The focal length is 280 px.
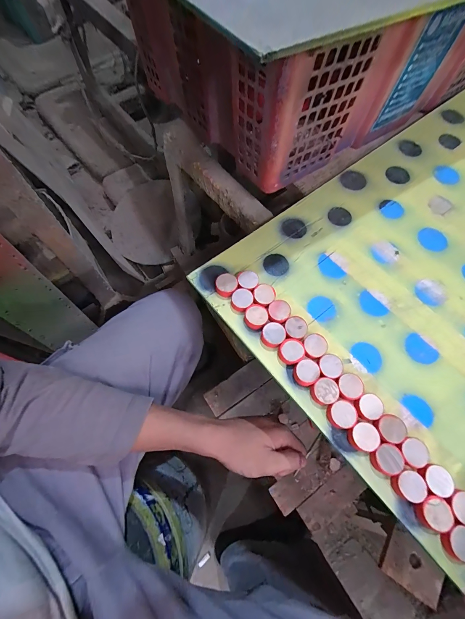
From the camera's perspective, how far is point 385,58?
0.980ft

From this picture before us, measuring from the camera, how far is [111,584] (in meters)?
0.301

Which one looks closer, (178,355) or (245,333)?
(245,333)

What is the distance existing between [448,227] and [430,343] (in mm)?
159

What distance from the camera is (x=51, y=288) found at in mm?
497

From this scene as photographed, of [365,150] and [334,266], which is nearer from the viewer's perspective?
[334,266]

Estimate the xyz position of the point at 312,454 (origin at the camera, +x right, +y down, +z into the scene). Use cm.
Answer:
(15.1, 27.3, 52.4)

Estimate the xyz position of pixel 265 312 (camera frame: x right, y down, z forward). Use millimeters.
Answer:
(32, 3, 270)

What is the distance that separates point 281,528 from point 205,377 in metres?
0.428

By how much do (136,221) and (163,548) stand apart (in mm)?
916

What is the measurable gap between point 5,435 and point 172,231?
2.490ft

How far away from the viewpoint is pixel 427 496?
8.20 inches

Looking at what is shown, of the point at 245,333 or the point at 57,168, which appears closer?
the point at 245,333

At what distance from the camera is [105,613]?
286 millimetres

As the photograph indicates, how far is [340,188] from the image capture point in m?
0.352

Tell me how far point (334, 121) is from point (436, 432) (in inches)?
12.78

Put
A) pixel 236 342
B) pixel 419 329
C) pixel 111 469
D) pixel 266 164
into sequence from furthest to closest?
pixel 236 342 → pixel 111 469 → pixel 266 164 → pixel 419 329

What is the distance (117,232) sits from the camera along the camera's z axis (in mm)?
1000

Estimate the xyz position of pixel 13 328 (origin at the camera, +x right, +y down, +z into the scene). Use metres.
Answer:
(-0.386, 0.033, 0.490)

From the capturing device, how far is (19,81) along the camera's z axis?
1.286m

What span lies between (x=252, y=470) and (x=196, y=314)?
22.8 cm

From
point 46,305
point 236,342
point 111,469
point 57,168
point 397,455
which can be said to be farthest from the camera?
point 57,168

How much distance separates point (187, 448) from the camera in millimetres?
311
